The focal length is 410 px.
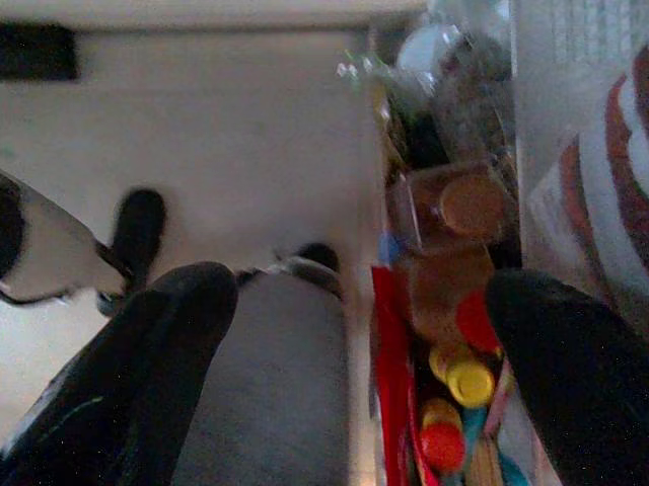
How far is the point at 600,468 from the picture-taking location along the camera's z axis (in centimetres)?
6.3

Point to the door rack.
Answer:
(447,303)

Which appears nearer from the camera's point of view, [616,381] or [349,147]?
[616,381]

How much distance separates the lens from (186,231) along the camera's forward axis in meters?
0.621

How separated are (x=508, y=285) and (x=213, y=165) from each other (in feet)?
1.863

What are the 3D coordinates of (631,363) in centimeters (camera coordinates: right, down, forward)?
(4.7, 1.9, 6.3)

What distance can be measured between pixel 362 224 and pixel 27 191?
415 millimetres

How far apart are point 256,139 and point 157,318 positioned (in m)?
0.562

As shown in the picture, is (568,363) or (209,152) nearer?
(568,363)

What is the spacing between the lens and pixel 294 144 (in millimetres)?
603

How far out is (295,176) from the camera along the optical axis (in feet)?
2.001

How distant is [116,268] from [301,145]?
11.79 inches

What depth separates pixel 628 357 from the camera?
64mm

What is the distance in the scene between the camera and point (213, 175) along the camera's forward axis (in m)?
0.612

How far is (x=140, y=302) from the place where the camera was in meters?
0.075

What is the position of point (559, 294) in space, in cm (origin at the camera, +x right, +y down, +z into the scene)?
(4.6, 1.1, 8.1)

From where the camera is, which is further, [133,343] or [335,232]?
[335,232]

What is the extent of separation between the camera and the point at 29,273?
312 millimetres
